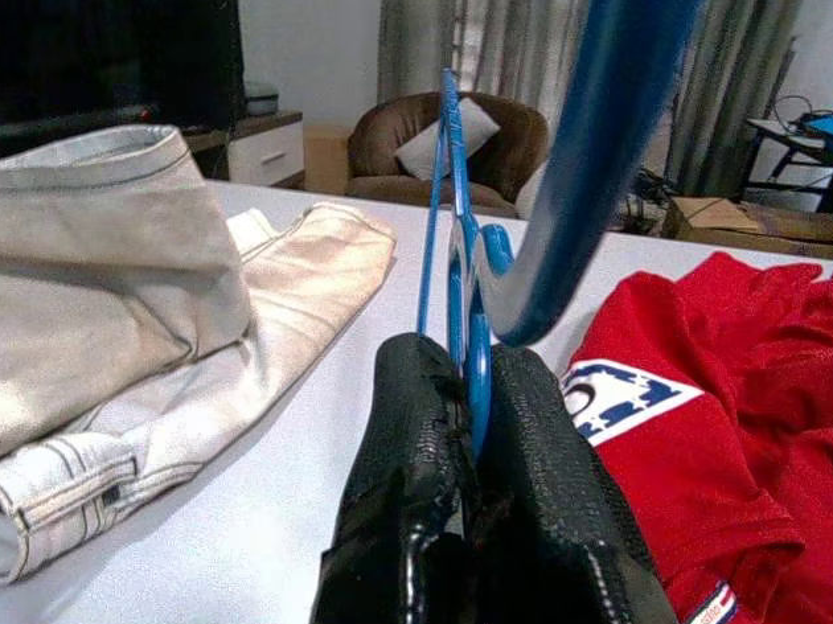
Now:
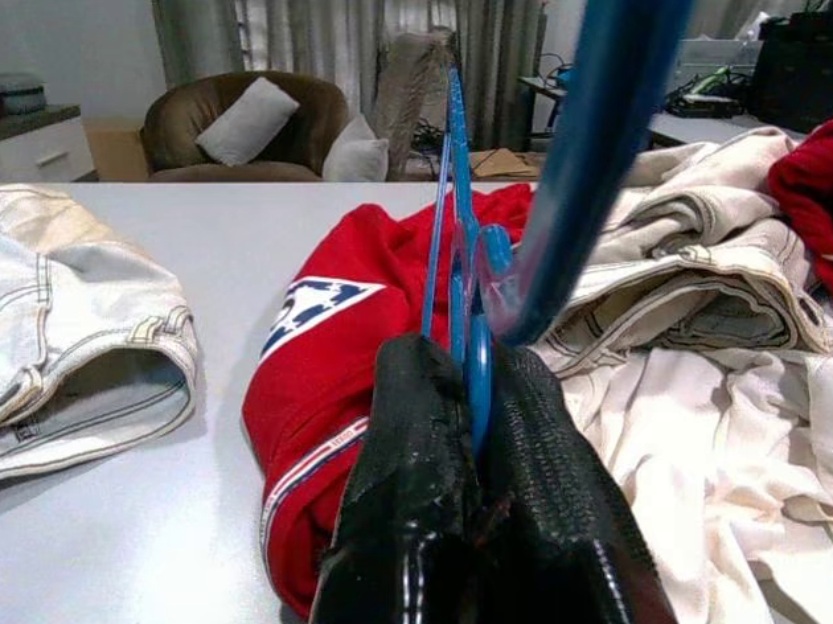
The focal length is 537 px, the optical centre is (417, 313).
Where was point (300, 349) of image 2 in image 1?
[619, 462]
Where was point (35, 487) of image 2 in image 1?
hidden
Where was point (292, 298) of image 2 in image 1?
[587, 383]
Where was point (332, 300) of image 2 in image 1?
[642, 399]
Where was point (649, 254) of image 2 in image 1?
out of view
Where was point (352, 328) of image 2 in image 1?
[678, 446]
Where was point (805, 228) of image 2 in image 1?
out of view
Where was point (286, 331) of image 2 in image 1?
[594, 429]
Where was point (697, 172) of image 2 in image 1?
out of view
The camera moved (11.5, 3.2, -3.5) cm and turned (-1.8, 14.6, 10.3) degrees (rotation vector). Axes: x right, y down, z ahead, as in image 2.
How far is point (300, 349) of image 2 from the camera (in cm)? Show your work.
In image 1: (619, 462)
Lens distortion: small
With the camera's turn undone = (619, 462) rotated by (1.8, -14.6, -10.3) degrees = (493, 411)
Parallax in x = 493 - 300 = 193 px
Pixels from centre = 493 - 417 = 76 px
Depth = (focal length * move right - pixels from centre * move ahead) / parallax = (537 * 11.5 - 76 * (-3.5)) / 193 = (6175.5 - (-266)) / 193 = 6441.5 / 193 = 33.4 cm
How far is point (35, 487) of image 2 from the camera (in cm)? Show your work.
In image 1: hidden, so can't triangulate
Estimated depth ≈ 27.8 cm
